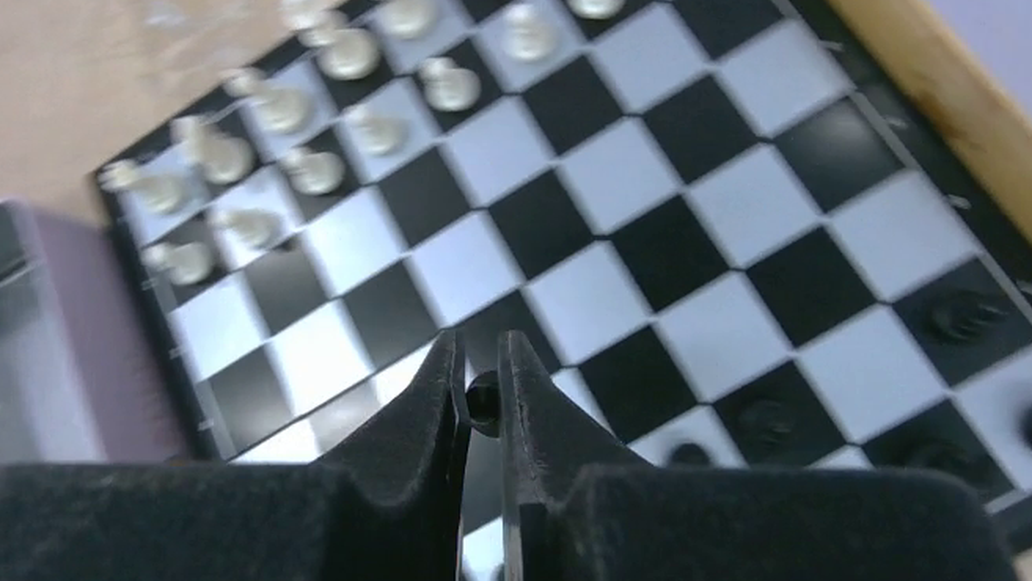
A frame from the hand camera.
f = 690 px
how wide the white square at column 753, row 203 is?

approximately 32 millimeters

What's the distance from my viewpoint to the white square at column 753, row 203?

approximately 224 millimeters

